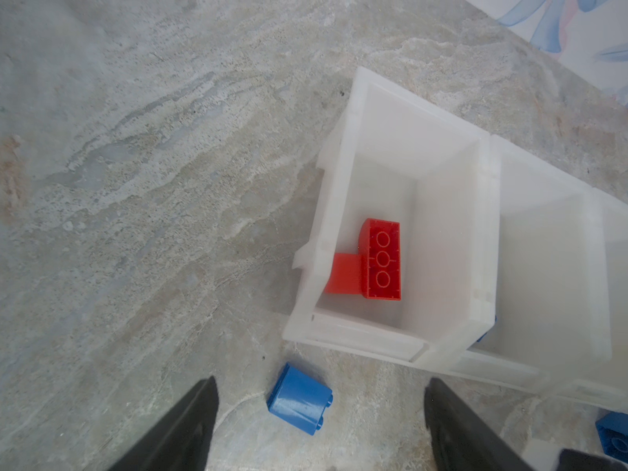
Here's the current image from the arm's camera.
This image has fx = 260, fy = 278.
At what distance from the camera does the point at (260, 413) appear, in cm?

The camera is separated from the point at (260, 413) by 19.5cm.

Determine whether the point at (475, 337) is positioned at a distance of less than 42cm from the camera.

Yes.

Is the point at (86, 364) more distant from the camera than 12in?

No.

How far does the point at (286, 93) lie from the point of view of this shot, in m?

Seen from the camera, the point at (286, 93) lies at a depth of 0.253m.

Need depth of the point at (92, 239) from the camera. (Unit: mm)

Along the camera's viewing axis, the point at (92, 239) is 188mm out.

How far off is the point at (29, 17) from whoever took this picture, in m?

Along the camera's viewing axis, the point at (29, 17) is 0.205m out.

